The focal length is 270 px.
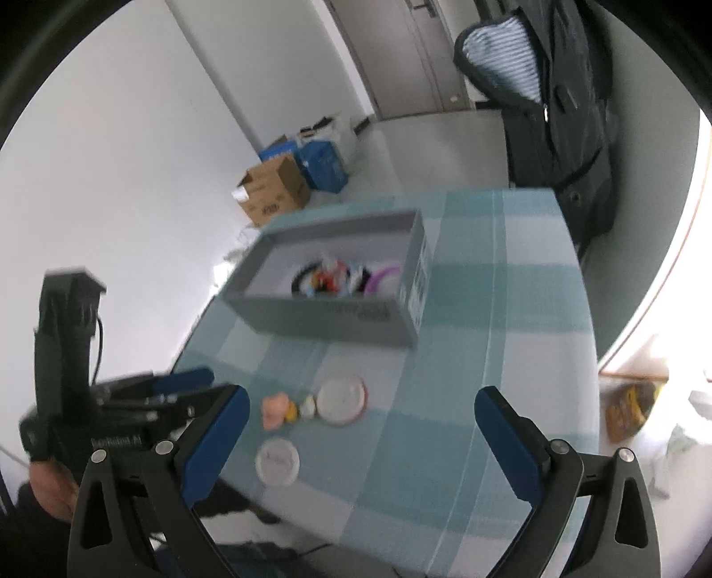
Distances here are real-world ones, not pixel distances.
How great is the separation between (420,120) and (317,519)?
2391 millimetres

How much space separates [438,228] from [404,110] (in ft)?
7.740

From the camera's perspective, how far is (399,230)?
0.239 metres

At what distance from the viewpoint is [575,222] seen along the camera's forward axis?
0.298 metres

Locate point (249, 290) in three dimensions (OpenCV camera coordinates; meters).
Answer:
(-0.124, -0.020, 0.280)

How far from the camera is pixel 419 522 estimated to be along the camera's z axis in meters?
0.128

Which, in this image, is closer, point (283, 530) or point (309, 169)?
point (283, 530)

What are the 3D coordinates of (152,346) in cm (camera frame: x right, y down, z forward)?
(-82.7, 14.9, 83.7)

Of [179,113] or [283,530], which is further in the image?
[179,113]

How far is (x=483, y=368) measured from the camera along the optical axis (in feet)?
0.587

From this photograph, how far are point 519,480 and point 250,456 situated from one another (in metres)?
0.209

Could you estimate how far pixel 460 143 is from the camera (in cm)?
133.8

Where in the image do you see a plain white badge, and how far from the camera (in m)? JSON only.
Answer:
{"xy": [278, 460], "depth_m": 0.183}

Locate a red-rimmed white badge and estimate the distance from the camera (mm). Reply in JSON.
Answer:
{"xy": [343, 398], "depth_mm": 201}

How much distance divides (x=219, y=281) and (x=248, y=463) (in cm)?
104.1

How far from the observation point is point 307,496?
0.527 ft

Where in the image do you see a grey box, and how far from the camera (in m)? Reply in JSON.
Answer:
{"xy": [329, 318], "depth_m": 0.209}

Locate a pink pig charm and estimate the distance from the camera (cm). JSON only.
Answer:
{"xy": [276, 409], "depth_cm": 19.7}

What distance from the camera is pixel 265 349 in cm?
26.8

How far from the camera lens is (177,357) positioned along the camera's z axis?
935mm

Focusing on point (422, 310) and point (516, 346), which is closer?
point (516, 346)
